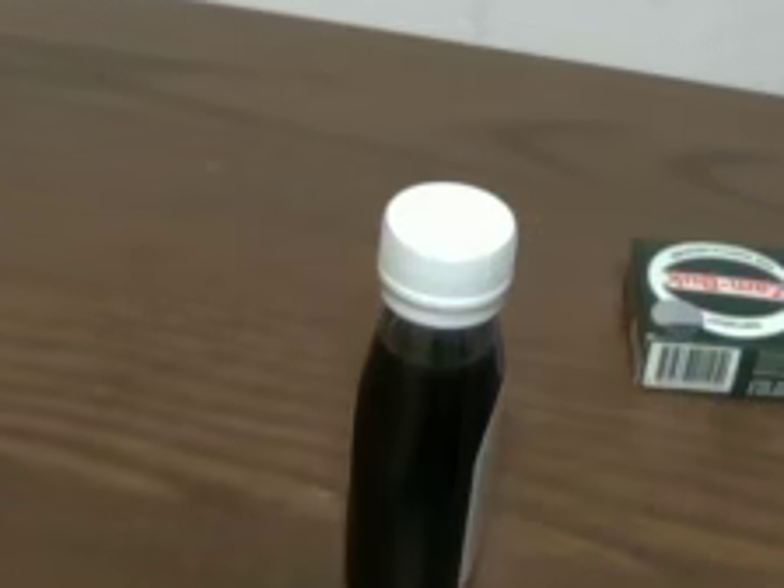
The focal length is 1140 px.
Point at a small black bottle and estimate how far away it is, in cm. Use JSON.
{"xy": [428, 393], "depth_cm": 25.8}
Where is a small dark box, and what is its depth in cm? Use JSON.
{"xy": [726, 327], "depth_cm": 38.1}
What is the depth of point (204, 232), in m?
0.429
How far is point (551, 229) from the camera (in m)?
0.468
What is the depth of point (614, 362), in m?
0.399
